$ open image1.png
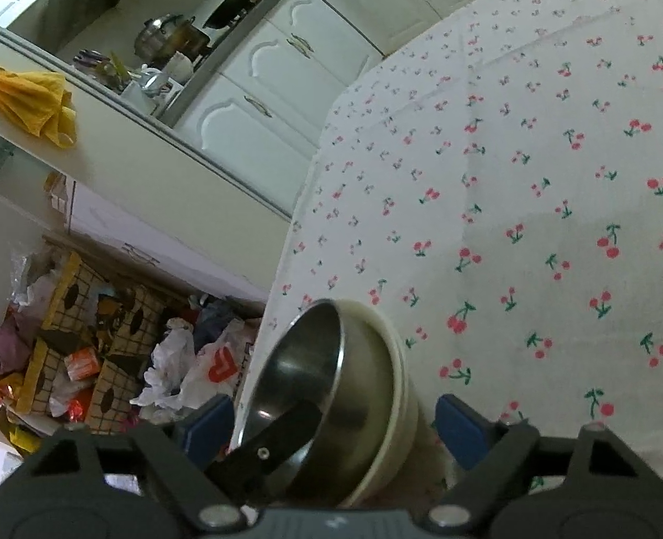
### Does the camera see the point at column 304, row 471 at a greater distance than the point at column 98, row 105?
No

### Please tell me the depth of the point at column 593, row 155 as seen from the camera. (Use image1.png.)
It's roughly 16.0 centimetres from the lens.

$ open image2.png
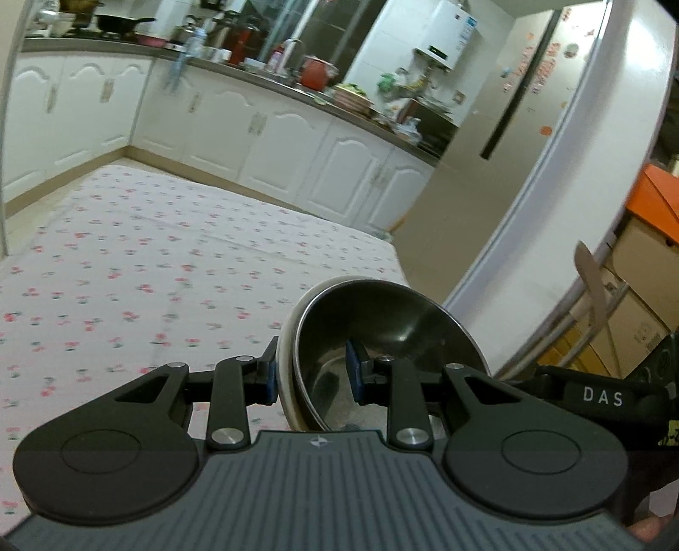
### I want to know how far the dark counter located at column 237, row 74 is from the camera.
Looks like 136.3 centimetres.

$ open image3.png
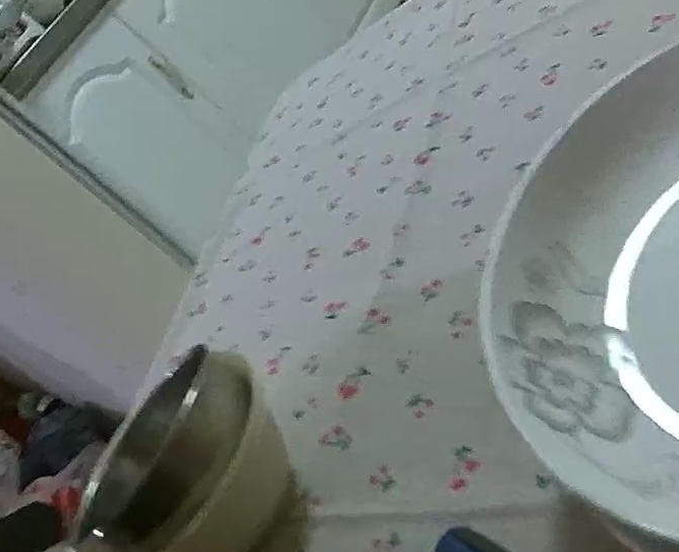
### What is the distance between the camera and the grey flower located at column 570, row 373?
Roughly 18.7 centimetres.

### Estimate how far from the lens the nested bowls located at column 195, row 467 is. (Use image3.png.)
The camera is 24.4 centimetres from the nested bowls located at column 195, row 467.

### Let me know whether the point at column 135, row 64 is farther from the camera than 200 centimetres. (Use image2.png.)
No

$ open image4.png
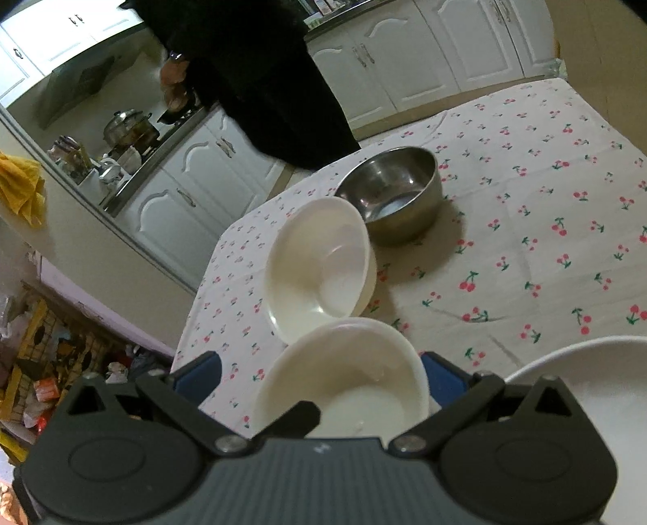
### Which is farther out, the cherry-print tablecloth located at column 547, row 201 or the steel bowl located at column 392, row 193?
the steel bowl

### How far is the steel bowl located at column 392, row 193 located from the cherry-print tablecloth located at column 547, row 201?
13.9 centimetres

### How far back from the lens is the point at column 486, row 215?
The camera is 21.1 centimetres from the point at column 486, row 215.

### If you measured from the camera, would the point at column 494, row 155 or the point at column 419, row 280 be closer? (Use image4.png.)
the point at column 419, row 280

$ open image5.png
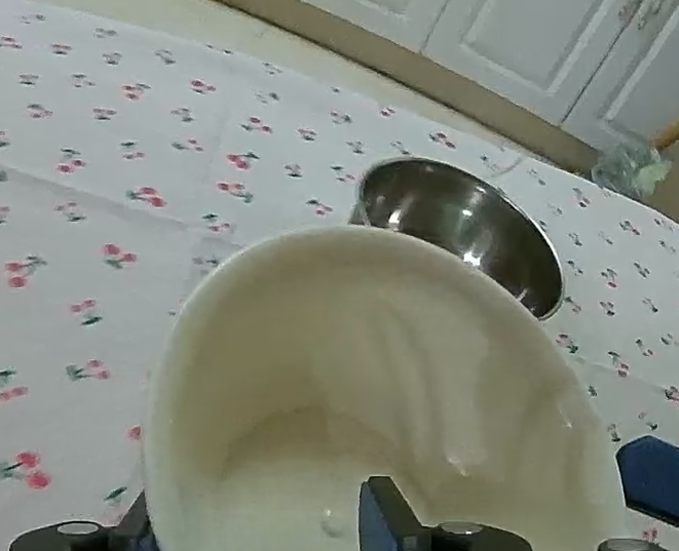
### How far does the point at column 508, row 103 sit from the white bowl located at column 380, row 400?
approx 174.1 centimetres

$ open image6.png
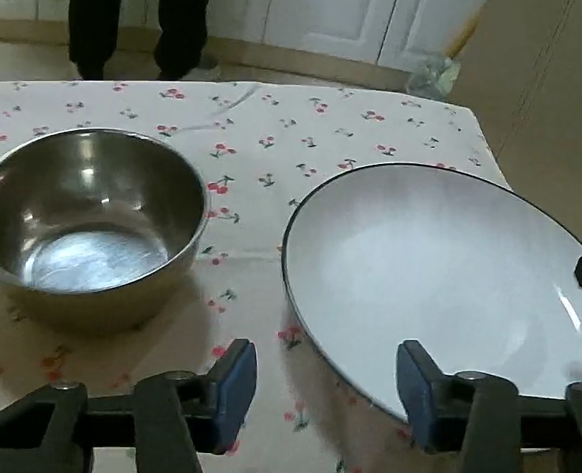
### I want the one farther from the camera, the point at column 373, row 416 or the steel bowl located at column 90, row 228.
The steel bowl located at column 90, row 228, I'd say.

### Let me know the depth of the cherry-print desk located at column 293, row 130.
Roughly 38.4 centimetres from the viewpoint.

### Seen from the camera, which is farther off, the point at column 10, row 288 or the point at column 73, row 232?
The point at column 73, row 232 lies farther out.

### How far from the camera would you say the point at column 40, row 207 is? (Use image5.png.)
Its depth is about 28.1 centimetres.

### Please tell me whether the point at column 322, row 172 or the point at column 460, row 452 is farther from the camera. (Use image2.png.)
My answer is the point at column 322, row 172.

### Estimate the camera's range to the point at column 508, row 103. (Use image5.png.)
Maybe 182.3 centimetres.

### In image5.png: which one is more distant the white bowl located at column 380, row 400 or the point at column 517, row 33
The point at column 517, row 33 is farther.

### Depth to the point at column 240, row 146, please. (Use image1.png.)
I'd say 120.7 centimetres.

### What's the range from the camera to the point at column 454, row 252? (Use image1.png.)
Its depth is about 20.3 centimetres.

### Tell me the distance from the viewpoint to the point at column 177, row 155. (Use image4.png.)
Roughly 120.3 centimetres.

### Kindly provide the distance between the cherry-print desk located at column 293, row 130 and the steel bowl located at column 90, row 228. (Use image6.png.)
Somewhere around 17.3 centimetres.

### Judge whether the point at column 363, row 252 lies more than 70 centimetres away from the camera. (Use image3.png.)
No

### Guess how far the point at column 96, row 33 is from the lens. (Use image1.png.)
It's about 127.0 centimetres away.

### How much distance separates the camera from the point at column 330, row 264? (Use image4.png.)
I'd estimate 26.2 centimetres.

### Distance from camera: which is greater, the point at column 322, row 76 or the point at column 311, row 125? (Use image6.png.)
the point at column 322, row 76

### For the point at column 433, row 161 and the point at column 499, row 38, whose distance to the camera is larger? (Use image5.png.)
The point at column 499, row 38, by depth.

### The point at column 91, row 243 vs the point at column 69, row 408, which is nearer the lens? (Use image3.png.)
I'd say the point at column 91, row 243.

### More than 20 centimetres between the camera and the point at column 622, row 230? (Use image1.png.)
No

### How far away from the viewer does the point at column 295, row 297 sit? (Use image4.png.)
25.2 centimetres or so.

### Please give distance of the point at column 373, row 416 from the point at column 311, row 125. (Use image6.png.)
Roughly 23.7 centimetres.

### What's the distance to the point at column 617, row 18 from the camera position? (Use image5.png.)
Maybe 166.3 centimetres.

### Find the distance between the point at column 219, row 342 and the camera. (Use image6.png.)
Close to 23.6 centimetres.

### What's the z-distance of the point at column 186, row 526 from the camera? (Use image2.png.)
Depth: 3.9 centimetres.

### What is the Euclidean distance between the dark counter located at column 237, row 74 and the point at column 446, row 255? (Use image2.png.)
My estimate is 134.7 centimetres.

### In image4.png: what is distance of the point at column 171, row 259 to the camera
Close to 111.2 centimetres.

